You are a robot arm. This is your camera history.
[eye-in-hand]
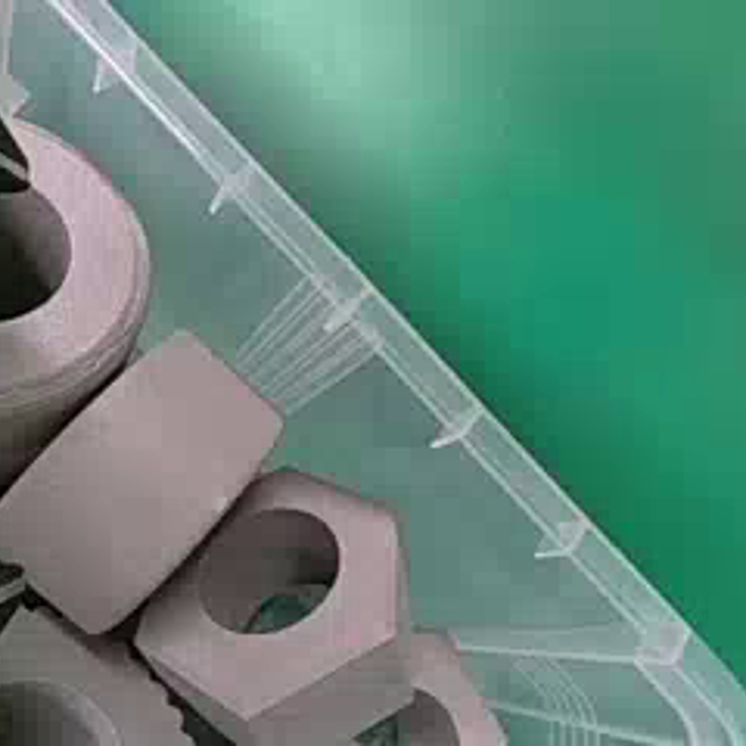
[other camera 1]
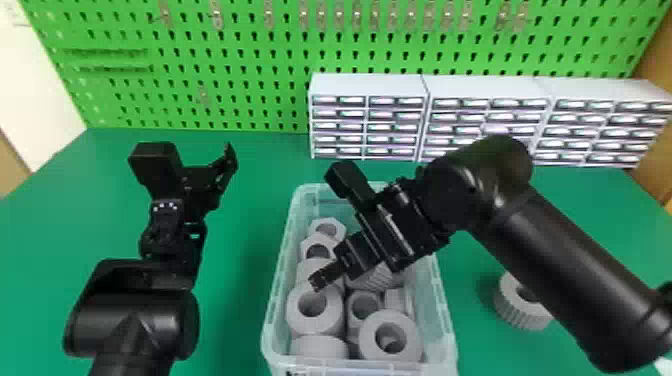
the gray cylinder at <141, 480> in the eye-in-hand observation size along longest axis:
8.4cm
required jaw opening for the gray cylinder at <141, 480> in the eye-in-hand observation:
4.9cm
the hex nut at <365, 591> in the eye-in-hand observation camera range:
21.4cm
